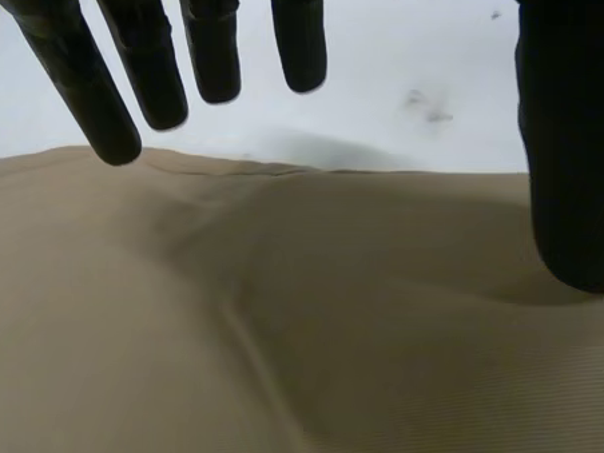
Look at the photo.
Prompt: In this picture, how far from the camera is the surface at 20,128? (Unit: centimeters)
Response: About 45.4cm.

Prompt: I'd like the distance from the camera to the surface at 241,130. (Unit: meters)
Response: Close to 0.292m.

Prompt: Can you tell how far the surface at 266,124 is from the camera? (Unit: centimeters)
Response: Estimated at 28.7cm.

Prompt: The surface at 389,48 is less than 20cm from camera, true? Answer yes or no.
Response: No

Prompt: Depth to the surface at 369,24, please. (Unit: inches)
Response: 12.2in from the camera.

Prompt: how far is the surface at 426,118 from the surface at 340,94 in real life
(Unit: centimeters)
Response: It comes to 5.1cm.

